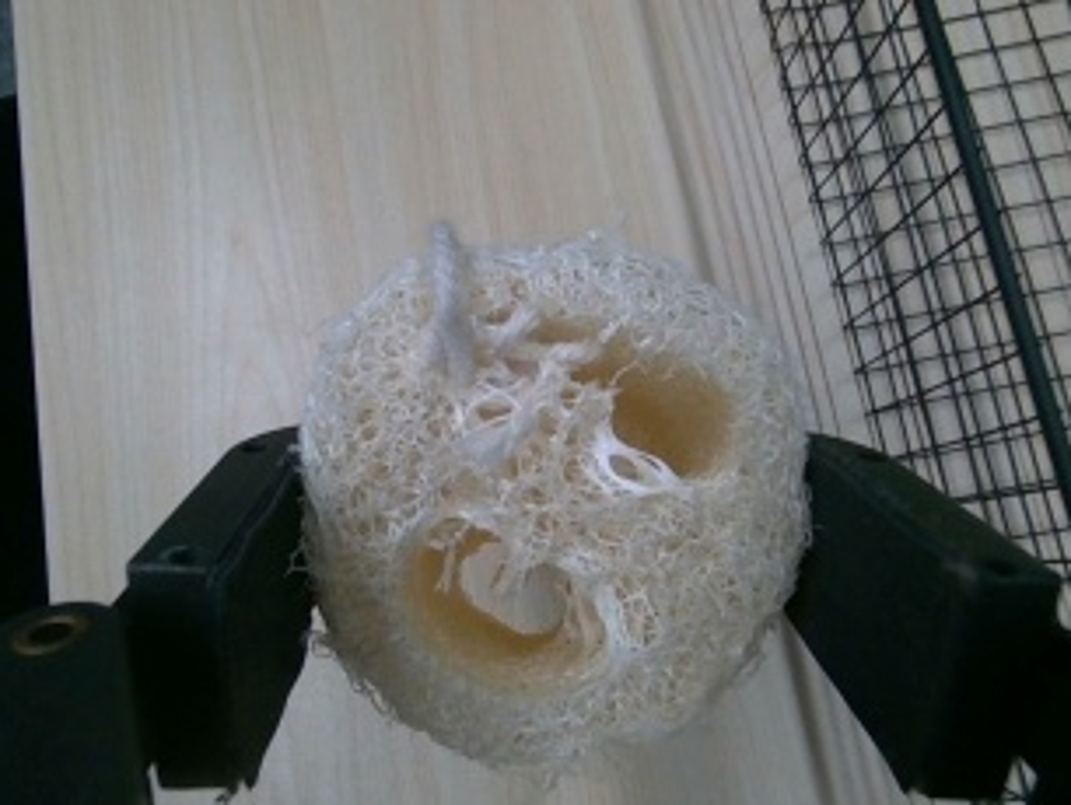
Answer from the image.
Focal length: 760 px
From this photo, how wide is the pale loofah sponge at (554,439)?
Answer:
5.1cm
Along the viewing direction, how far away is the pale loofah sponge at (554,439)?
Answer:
7.3cm
